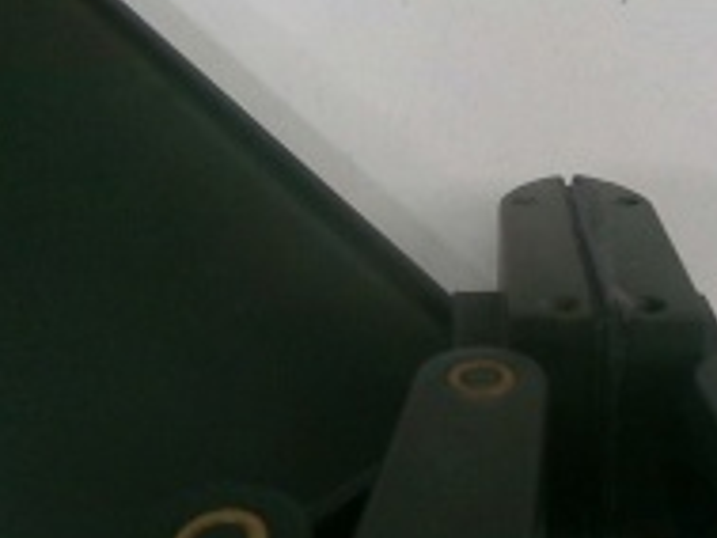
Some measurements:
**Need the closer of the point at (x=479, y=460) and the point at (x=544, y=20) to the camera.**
The point at (x=479, y=460)

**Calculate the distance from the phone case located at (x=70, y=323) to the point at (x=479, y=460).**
7.2 centimetres

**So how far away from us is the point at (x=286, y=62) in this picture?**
12.4 centimetres

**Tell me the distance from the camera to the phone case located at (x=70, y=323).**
11.6 centimetres

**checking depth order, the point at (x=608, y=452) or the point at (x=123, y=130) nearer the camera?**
The point at (x=608, y=452)

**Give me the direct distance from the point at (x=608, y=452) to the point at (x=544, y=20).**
6.8 centimetres

